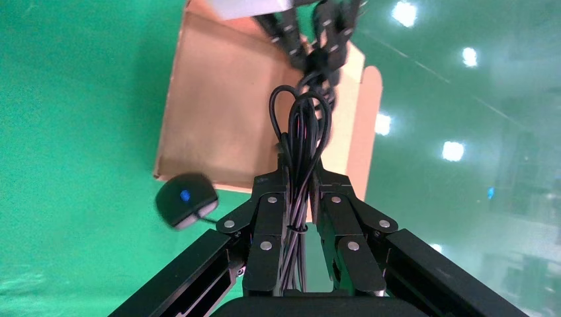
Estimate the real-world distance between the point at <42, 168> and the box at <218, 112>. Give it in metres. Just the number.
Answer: 0.219
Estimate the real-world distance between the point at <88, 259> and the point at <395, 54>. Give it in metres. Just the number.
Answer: 0.631
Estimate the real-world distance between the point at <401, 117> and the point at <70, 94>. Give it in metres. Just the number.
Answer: 0.576
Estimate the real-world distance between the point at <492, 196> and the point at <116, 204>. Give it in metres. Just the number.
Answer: 0.935
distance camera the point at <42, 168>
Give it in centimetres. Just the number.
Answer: 32.4
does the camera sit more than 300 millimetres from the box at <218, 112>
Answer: Yep.
